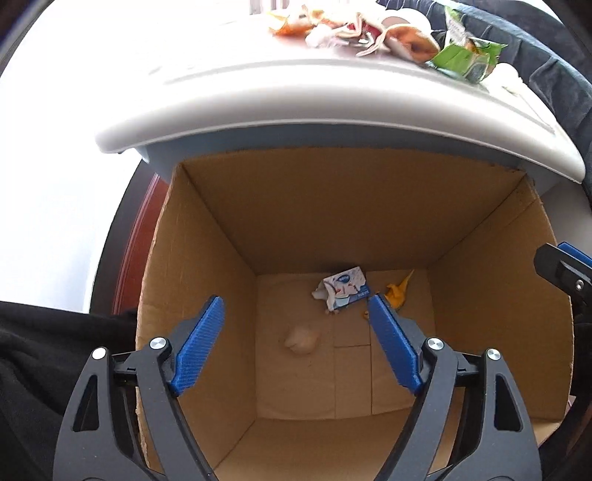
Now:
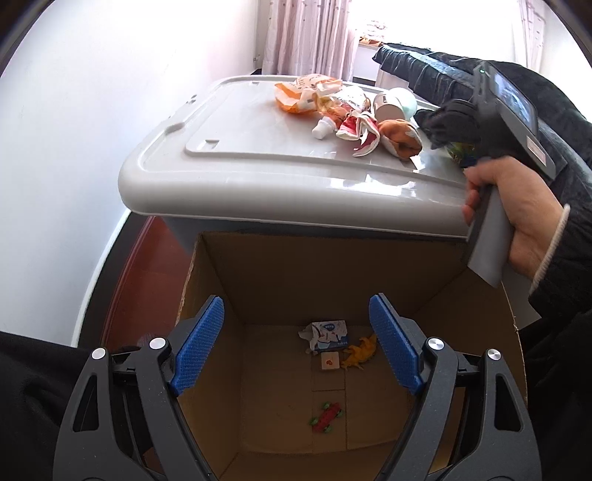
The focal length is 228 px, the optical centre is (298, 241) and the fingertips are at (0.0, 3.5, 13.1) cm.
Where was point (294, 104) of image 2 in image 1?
[284, 22]
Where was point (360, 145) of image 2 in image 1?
[363, 45]
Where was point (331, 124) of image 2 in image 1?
[327, 29]
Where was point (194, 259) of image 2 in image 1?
[171, 191]
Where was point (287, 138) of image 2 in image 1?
[278, 50]
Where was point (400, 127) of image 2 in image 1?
[409, 28]
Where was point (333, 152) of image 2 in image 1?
[332, 53]
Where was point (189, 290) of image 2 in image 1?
[164, 227]
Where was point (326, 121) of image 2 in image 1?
[321, 27]
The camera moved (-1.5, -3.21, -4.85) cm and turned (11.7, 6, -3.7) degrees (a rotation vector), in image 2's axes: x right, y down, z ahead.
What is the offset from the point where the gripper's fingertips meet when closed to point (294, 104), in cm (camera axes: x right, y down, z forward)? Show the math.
In image 1: (284, 22)
Lens distortion: too large to triangulate
Depth ≈ 27.4 cm
Right of the camera ≈ -0.6 cm
Down from the camera ≈ -19.0 cm
From the fingertips = (right, down, depth) − fingertips = (-0.6, -19.0, 27.4) − (0.0, 3.5, 13.1) = (-0.6, -22.5, 14.3) cm
If I closed now, would that point be between the fingertips? no
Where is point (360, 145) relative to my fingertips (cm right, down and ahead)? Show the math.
In image 1: (363, 45)
Lens distortion: too large to triangulate
Depth ≈ 24.1 cm
Right of the camera ≈ 7.2 cm
Down from the camera ≈ -11.1 cm
From the fingertips = (right, down, depth) − fingertips = (7.2, -11.1, 24.1) − (0.0, 3.5, 13.1) = (7.2, -14.6, 11.0) cm
If I closed now, would that point be between the fingertips? no
